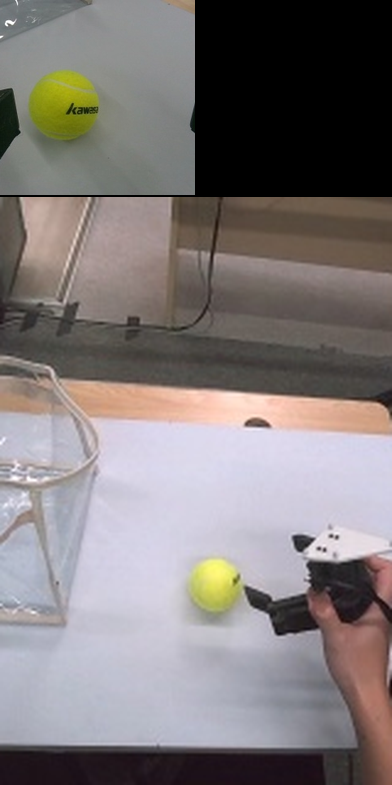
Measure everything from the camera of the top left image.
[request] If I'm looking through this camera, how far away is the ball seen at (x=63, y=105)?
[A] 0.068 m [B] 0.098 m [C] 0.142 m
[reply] C
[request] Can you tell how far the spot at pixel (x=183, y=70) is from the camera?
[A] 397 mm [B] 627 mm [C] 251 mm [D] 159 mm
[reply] C
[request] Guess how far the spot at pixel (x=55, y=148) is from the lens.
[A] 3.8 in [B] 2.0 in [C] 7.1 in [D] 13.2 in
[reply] C
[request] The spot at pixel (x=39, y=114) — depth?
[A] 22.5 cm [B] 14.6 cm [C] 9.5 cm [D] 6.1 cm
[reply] B
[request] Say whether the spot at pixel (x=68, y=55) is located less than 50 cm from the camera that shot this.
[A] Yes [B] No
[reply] A
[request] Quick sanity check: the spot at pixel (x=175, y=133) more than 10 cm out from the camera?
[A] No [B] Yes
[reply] B
